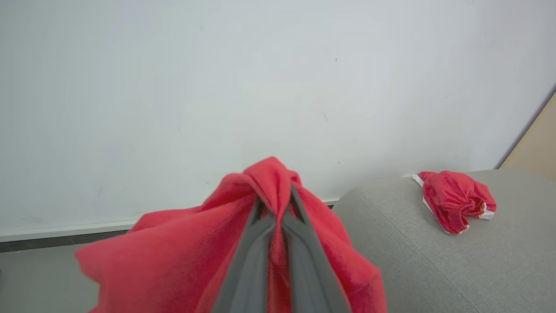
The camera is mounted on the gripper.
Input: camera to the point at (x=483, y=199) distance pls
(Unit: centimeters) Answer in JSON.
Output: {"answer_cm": 51.8}
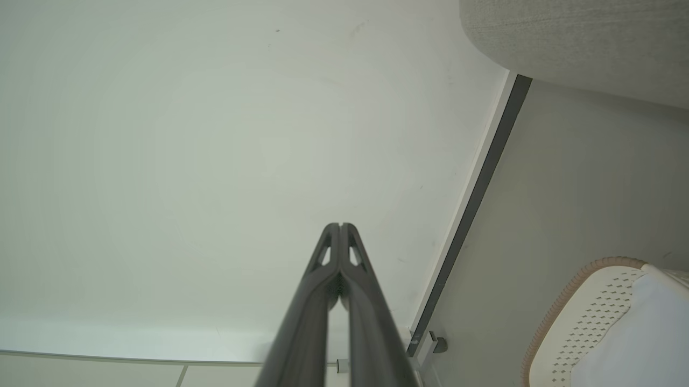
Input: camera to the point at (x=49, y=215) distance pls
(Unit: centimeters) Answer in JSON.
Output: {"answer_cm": 71.1}
